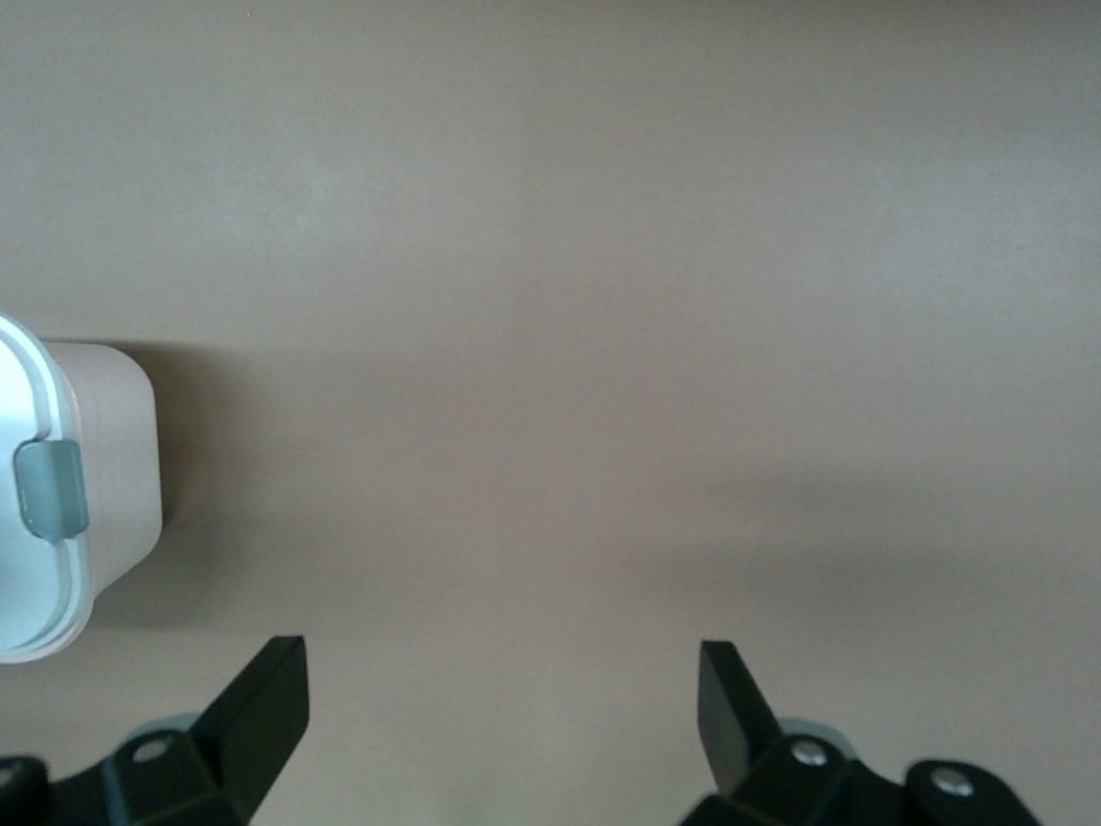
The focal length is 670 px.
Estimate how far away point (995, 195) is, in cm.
54.0
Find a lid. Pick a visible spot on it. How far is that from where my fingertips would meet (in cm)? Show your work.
Where the fingertips would meet: at (511, 658), depth ~ 16.4 cm
Lid: at (43, 506), depth ~ 42.2 cm
Forward = object depth - fingertip depth = 42.2 - 16.4 = 25.8 cm
Right of the fingertips ~ -31.7 cm
Down from the fingertips ~ -0.1 cm
Total distance = sqrt(forward**2 + right**2 + down**2) = sqrt(25.8**2 + (-31.7)**2 + (-0.1)**2) = 40.9 cm
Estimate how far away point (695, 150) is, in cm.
53.7
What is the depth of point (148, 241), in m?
0.552
